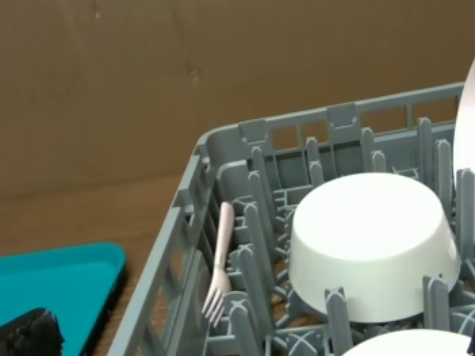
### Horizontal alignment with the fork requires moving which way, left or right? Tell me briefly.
Left, as far as I can tell.

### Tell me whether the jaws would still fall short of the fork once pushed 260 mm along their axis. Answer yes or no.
no

